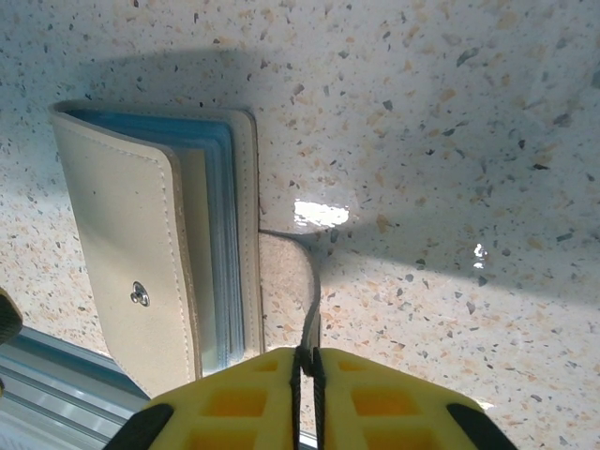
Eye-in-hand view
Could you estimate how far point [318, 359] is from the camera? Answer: 82 millimetres
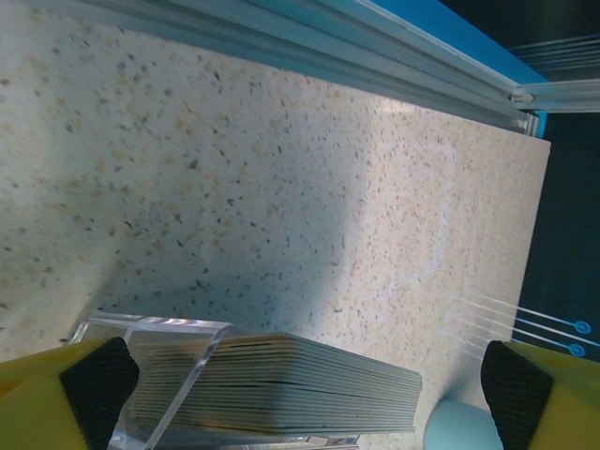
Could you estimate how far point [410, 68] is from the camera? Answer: 250 millimetres
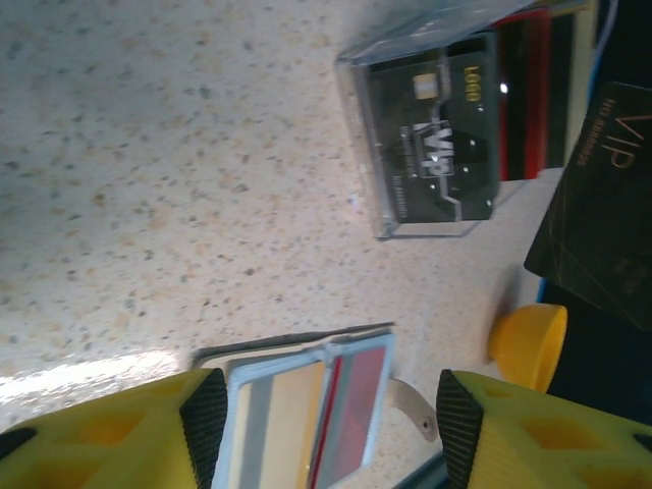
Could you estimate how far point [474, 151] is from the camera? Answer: 193 millimetres
